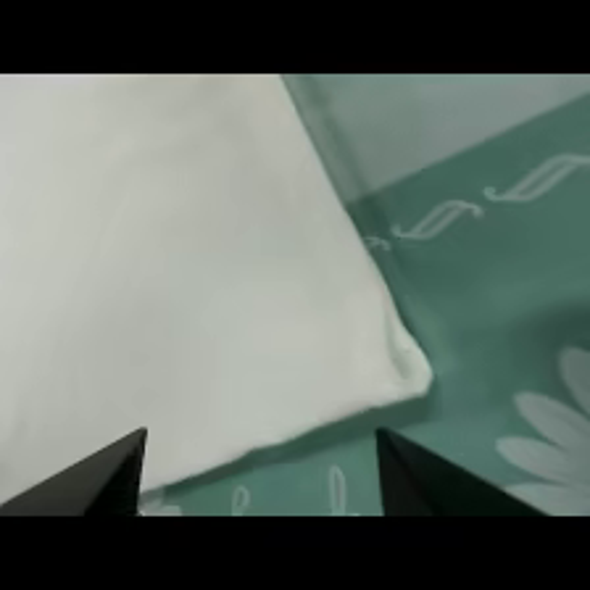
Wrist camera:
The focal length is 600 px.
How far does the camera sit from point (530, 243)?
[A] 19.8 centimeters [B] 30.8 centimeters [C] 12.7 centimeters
A
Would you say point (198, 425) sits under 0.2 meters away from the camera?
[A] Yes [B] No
B
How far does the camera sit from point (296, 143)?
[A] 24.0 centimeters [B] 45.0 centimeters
A
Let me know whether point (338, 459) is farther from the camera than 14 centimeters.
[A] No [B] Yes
B
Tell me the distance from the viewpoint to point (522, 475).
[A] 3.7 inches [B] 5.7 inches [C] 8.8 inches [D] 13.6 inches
C
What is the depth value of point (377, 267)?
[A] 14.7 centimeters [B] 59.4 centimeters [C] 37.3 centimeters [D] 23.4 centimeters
D
